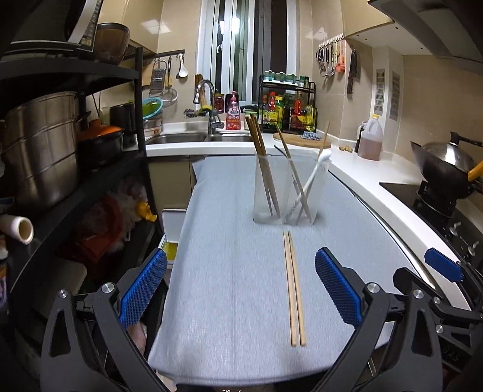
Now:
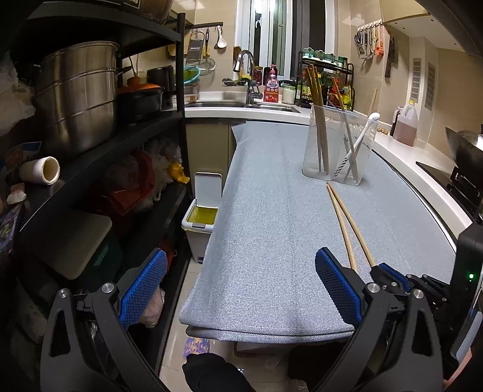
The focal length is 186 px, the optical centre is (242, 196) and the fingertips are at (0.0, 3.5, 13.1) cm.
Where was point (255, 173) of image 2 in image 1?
[206, 226]
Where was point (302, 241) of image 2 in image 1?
[243, 299]
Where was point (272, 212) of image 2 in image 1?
[218, 272]
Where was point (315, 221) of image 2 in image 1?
[259, 276]
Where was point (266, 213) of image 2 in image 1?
[212, 272]
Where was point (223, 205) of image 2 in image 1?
[175, 264]
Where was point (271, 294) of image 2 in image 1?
[214, 349]
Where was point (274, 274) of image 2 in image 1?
[216, 332]
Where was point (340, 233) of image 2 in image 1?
[284, 286]
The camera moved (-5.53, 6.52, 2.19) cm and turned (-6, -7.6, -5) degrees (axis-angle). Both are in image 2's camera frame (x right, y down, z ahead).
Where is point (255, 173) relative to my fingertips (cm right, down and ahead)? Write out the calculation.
In image 1: (206, 226)
Lens distortion: small
Without the rotation = (206, 226) rotated by (6, 7.6, 5) degrees = (230, 204)
Parallax in y = 204 - 173 = 31 px
Pixels from centre = 204 - 196 = 8 px
Depth = (focal length * move down - pixels from centre * move ahead) / parallax = (186 * 6.52 - 8 * 2.19) / 31 = (1212.72 - 17.52) / 31 = 1195.2 / 31 = 38.6 cm
Right of the camera = (x - centre x) * depth / focal length = (255 - 242) * 38.6 / 186 = 2.7 cm
Down from the camera = (y - centre y) * depth / focal length = (173 - 196) * 38.6 / 186 = -4.8 cm
From the fingertips = (right, down, depth) - fingertips = (2.7, -4.8, 38.6) - (0.0, 3.5, 13.1) = (2.7, -8.3, 25.5) cm
Would the fingertips close on that exact spot? no
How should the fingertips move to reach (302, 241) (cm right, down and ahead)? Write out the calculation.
In image 1: (243, 299)
Lens distortion: too large to triangulate
Depth by eye ~ 23.1 cm
Right of the camera ~ 7.9 cm
Down from the camera ~ 5.9 cm
From the fingertips = (right, down, depth) - fingertips = (7.9, 5.9, 23.1) - (0.0, 3.5, 13.1) = (7.9, 2.4, 10.0) cm
Would the fingertips close on that exact spot? no
